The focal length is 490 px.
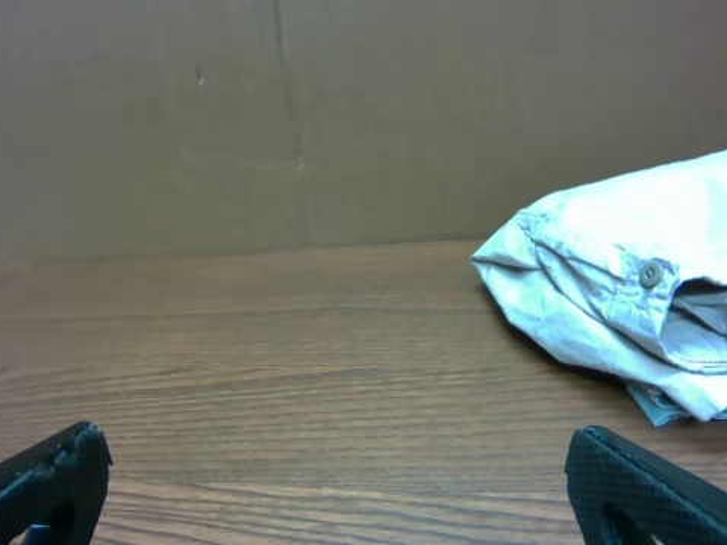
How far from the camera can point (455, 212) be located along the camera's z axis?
0.616m

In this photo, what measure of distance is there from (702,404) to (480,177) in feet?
1.129

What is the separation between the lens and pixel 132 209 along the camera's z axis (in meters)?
0.640

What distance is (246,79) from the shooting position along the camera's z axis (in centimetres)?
54.8

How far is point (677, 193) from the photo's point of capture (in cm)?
42.2

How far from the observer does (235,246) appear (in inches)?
25.86

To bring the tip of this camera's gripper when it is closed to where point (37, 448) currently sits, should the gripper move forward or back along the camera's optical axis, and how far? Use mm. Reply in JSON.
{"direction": "back", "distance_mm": 20}

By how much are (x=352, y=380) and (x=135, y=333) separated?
24.3cm

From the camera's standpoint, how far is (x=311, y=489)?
0.308 m

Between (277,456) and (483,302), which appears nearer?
(277,456)

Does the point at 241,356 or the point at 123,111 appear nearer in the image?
the point at 241,356

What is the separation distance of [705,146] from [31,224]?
0.856m

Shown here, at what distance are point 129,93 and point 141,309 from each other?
0.843ft

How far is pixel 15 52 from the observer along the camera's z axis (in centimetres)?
54.6

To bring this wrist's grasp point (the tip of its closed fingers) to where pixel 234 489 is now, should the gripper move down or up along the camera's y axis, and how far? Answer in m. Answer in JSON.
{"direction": "down", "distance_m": 0.105}

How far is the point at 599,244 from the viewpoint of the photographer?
37.9cm

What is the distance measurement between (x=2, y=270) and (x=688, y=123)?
2.953 ft

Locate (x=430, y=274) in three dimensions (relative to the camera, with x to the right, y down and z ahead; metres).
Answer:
(0.074, 0.003, 0.553)

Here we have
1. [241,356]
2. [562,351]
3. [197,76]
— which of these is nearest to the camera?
[562,351]

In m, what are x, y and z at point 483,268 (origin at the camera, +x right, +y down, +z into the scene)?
(0.116, -0.004, 0.484)

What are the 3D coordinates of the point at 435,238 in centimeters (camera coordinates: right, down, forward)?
(9.1, -4.3, 63.4)

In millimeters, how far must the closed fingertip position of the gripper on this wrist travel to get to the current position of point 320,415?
283

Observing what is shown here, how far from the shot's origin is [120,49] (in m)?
0.539

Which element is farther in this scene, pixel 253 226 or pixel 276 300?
pixel 253 226

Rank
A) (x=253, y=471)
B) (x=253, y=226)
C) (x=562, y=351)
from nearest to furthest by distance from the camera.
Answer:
(x=253, y=471)
(x=562, y=351)
(x=253, y=226)

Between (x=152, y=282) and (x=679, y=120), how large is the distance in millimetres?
634

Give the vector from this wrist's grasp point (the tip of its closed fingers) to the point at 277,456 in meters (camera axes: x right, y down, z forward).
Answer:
(-0.053, 0.092, 0.239)
